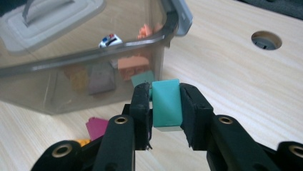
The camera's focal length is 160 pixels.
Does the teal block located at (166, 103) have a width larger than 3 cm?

no

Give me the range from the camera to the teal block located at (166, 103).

96 mm

